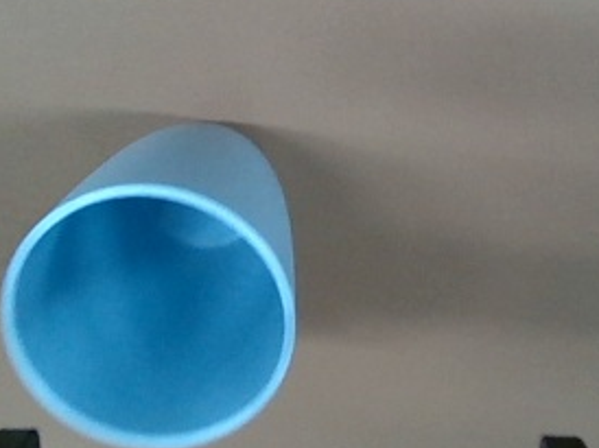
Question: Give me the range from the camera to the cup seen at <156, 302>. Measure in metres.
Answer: 0.304 m

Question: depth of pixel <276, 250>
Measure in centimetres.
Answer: 23.3 cm

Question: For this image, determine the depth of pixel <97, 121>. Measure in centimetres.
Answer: 31.9 cm

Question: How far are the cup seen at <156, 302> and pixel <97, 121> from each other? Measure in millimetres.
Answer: 72 mm

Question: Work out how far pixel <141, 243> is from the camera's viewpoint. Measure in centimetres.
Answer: 31.9 cm

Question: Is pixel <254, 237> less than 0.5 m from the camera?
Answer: Yes

